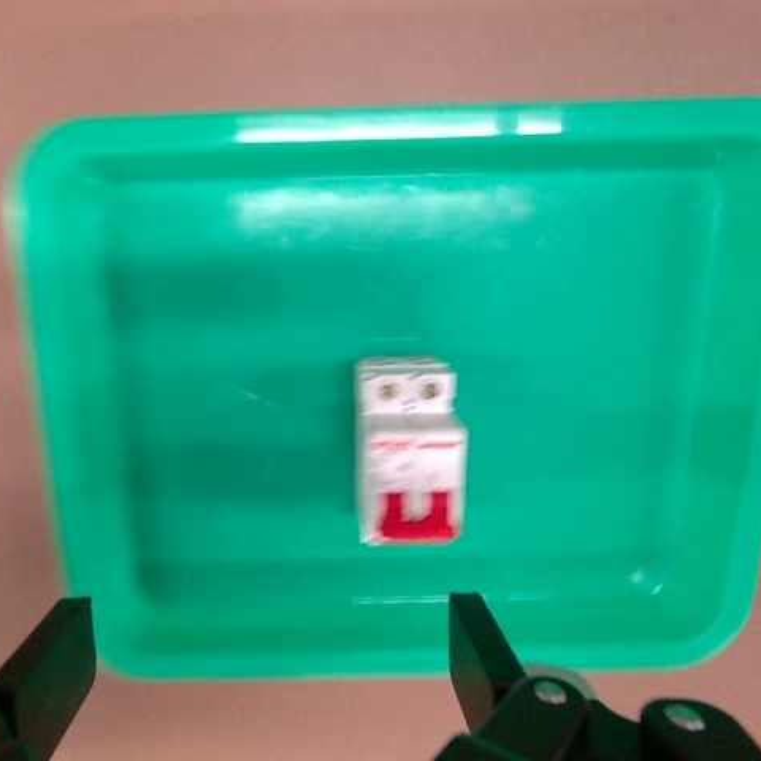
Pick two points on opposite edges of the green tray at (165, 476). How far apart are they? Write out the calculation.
Real size ≈ 26.2 cm
Edge pixels: (408, 108), (424, 674)
Apparent size = √((424 − 408)² + (674 − 108)²) = 566 px
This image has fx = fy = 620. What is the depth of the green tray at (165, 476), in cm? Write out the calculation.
Depth = focal length × real size ÷ apparent size = 620 × 26.2 ÷ 566 = 28.7 cm
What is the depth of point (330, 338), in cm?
29.2
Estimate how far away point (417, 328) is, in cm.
29.0
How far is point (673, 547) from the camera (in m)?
0.316
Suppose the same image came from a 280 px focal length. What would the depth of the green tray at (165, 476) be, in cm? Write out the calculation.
Depth = focal length × real size ÷ apparent size = 280 × 26.2 ÷ 566 = 13.0 cm
